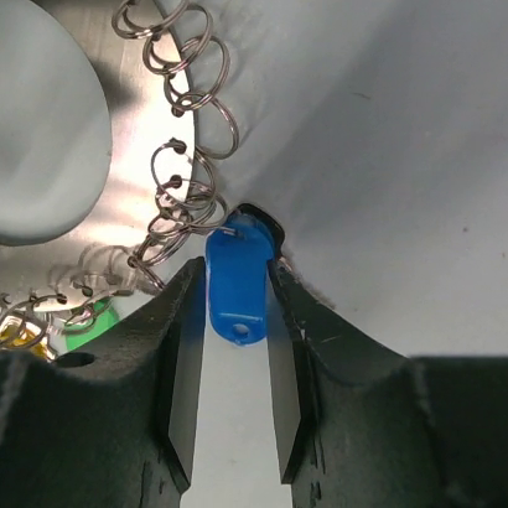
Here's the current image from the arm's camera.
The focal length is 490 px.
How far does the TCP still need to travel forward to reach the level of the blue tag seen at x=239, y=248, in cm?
0.8 cm ahead.
